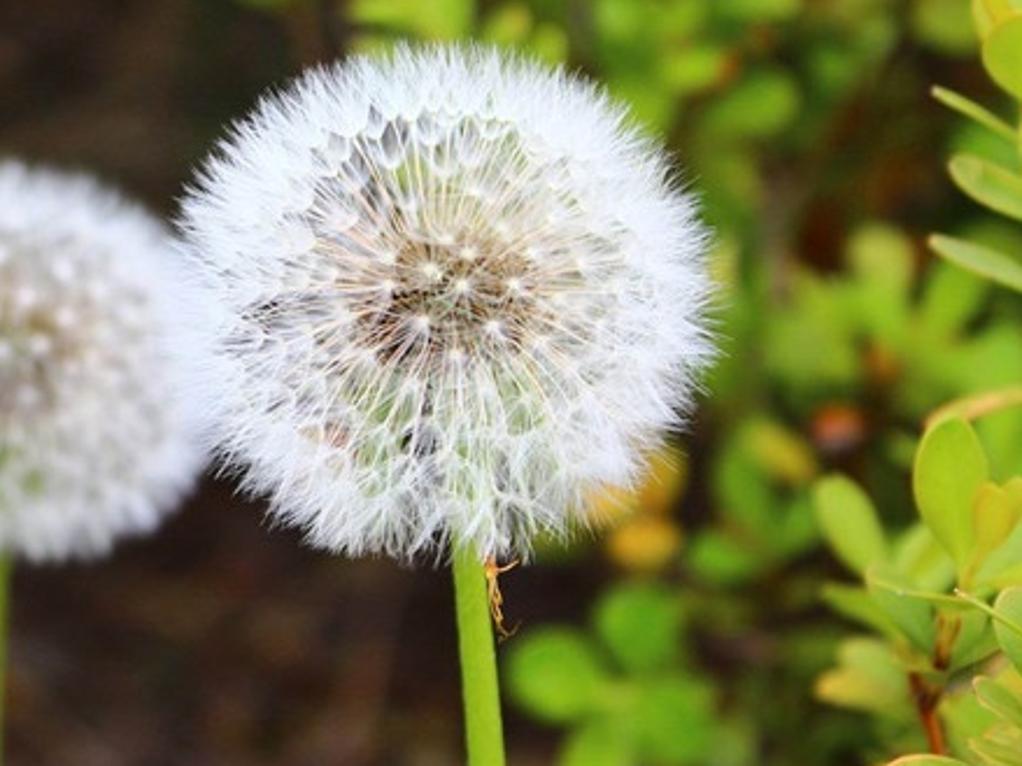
Q: What's the actual width across the dandelion seed @ 443,299?
A: 4.8 cm
